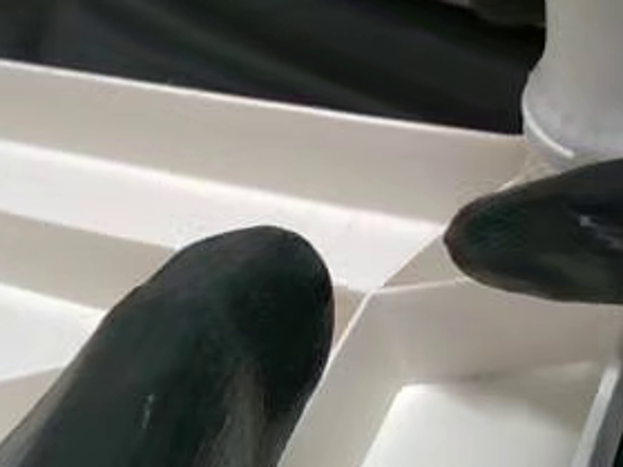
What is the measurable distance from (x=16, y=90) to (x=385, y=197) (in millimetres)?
129

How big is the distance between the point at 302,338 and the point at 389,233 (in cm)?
13.8

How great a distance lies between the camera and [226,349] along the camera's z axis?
76mm

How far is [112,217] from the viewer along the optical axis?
0.261 metres

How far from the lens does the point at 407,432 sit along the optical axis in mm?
188

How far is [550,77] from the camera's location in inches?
6.26

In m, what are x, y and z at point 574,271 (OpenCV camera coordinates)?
(0.041, 0.006, 0.137)

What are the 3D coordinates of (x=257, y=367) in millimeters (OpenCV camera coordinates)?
(-4, 12, 82)

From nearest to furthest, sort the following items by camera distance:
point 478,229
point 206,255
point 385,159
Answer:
point 206,255
point 478,229
point 385,159

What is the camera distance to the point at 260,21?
0.342 meters

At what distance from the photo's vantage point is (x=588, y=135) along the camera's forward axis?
6.11 inches

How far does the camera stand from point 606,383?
0.166 meters

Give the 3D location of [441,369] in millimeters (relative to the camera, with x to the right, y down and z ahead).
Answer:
(28, 29, 194)

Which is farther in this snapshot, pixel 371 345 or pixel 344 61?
pixel 344 61

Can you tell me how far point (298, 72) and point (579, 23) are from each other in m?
0.177

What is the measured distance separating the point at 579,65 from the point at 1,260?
6.89 inches

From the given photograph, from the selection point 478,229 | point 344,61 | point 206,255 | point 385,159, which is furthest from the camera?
point 344,61

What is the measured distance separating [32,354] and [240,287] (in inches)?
6.30

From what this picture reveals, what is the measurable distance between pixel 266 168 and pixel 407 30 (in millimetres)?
89

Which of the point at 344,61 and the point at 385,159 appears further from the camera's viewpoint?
the point at 344,61

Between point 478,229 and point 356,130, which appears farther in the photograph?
point 356,130

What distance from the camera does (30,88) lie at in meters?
0.292

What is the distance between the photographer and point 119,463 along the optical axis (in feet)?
0.203
